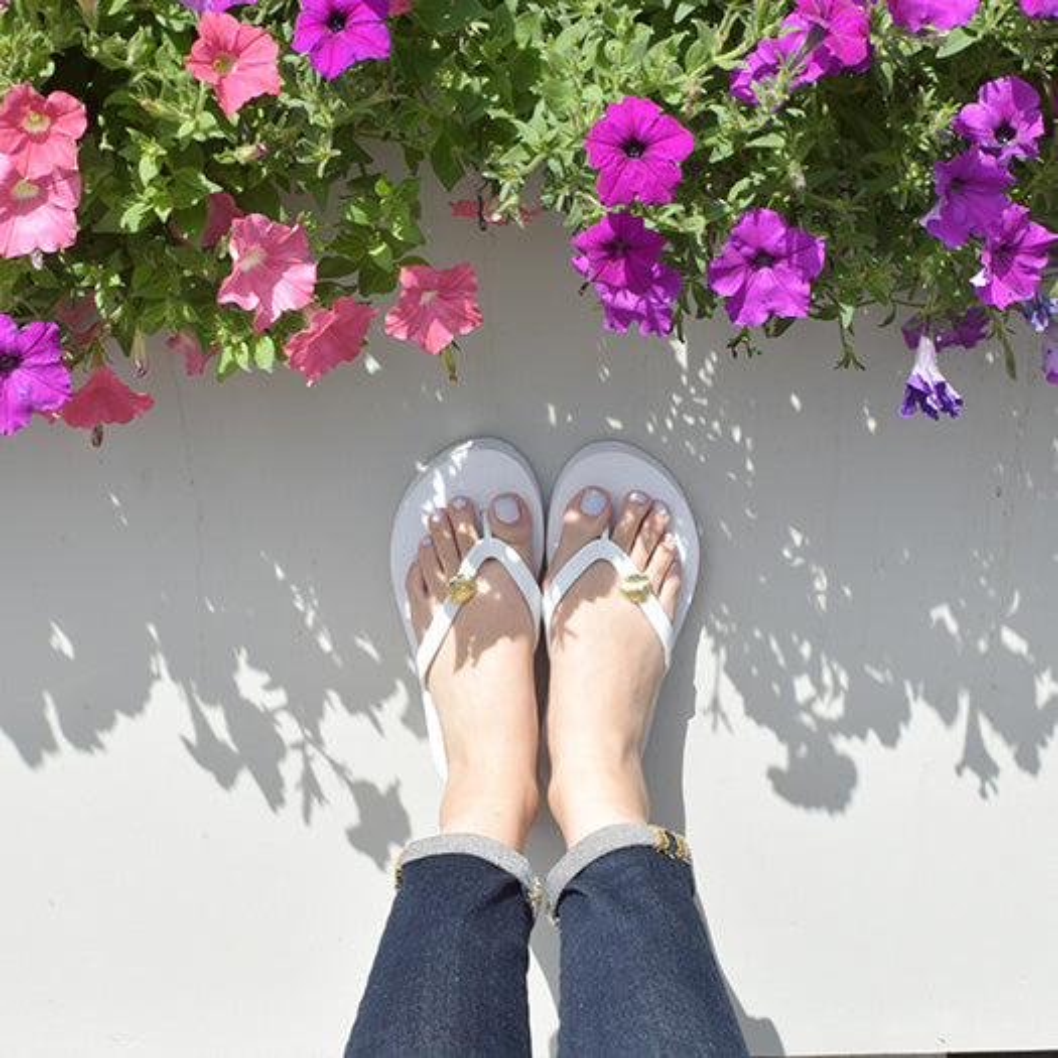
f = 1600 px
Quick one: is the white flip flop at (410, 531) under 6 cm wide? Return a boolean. False
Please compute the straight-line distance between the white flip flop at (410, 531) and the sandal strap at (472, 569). 4.7 cm
